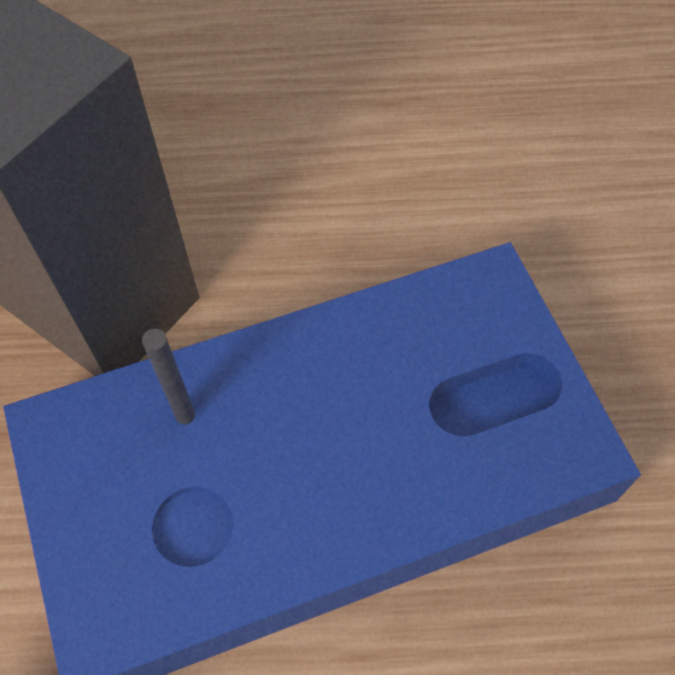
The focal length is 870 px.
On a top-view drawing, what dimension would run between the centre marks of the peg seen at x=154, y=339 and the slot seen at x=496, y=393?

10.2cm

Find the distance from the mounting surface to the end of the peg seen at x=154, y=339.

5.3cm

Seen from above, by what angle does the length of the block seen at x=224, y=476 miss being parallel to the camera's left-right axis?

20 degrees

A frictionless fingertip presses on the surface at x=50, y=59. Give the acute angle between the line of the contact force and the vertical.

0 degrees

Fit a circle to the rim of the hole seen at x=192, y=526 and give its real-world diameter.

2.5cm

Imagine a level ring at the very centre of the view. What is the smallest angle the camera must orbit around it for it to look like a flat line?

62 degrees

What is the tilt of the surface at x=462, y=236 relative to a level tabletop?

0 degrees

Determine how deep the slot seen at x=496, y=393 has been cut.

1.0cm

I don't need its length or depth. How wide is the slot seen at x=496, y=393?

2.1cm

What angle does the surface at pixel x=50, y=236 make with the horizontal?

90 degrees

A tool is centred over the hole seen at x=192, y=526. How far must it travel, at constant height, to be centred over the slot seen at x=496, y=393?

10.6cm

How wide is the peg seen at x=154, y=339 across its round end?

0.7cm

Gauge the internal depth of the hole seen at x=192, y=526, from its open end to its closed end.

0.4cm

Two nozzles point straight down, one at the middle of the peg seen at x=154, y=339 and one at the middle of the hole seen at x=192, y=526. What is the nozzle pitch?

3.7cm

